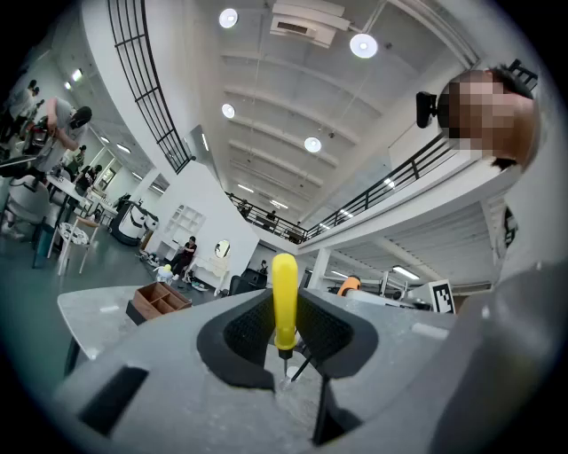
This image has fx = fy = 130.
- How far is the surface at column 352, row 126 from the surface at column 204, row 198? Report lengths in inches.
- 229.4 inches
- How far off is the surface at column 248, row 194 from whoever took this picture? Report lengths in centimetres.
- 901.4 centimetres
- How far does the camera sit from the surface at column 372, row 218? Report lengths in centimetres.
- 220.6 centimetres
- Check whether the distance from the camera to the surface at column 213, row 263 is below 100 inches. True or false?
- false
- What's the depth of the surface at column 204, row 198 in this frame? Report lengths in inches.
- 166.1 inches
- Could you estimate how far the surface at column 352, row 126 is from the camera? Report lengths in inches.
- 152.7 inches
